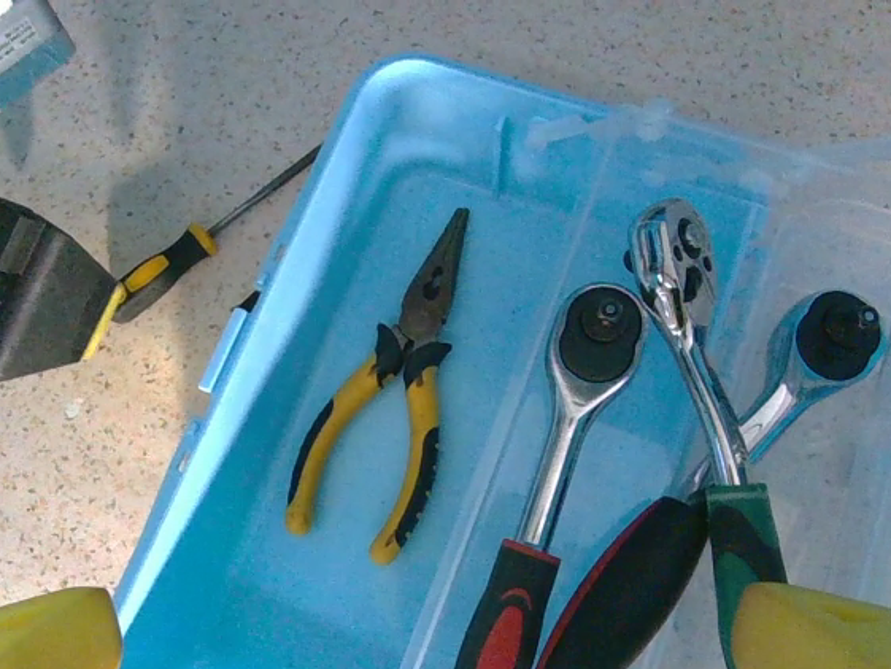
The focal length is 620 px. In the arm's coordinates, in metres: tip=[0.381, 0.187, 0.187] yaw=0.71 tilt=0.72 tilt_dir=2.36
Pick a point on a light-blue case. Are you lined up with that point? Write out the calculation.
Light-blue case: pixel (286, 636)
Going straight down, the gripper lands at: (451, 577)
Gap right in the image ≈ -0.070 m
Gap up in the image ≈ -0.024 m
Image right, in the arm's axes = (cos(yaw), sin(yaw)) = (cos(0.71), sin(0.71)) = (0.758, 0.652)
Image up, in the arm's axes = (-sin(yaw), cos(yaw)) = (-0.652, 0.758)
Move = gap right · image right + gap up · image up = -0.070 · (0.758, 0.652) + (-0.024) · (-0.652, 0.758) = (-0.037, -0.064) m
New position = tip + move = (0.381, 0.187) + (-0.037, -0.064) = (0.344, 0.123) m
Length of the move = √((-0.037)² + (-0.064)²) = 0.074 m
Lined up (within 0.02 m)? 0.074 ≥ 0.02, so no
